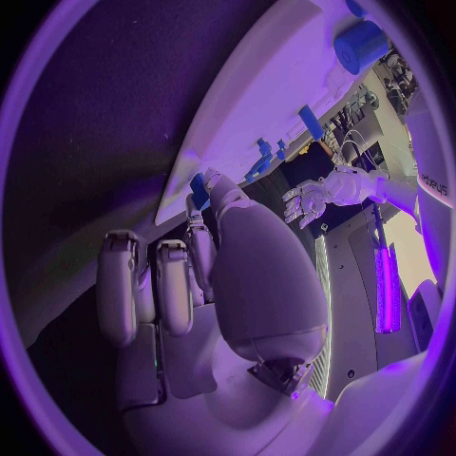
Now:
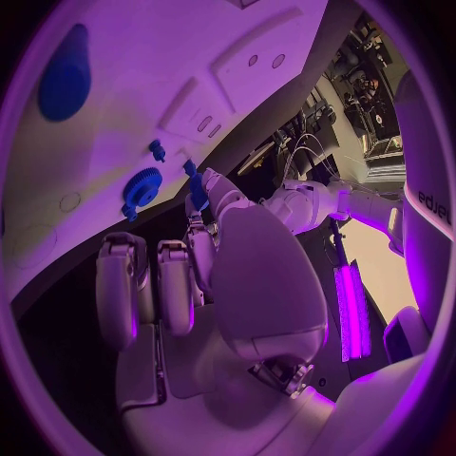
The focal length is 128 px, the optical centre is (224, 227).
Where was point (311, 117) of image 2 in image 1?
[354, 104]
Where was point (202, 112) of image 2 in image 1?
[298, 127]
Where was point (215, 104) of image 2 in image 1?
[303, 123]
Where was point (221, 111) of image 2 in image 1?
[304, 125]
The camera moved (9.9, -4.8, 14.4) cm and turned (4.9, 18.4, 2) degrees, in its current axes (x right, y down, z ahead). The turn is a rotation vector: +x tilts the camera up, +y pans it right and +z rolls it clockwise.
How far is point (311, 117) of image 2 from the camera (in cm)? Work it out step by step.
In image 1: (354, 104)
Lens distortion: too large to triangulate
Depth by eye: about 93.4 cm
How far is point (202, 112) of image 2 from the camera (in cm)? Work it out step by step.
In image 1: (298, 127)
Lens distortion: too large to triangulate
Depth by eye: about 12.3 cm
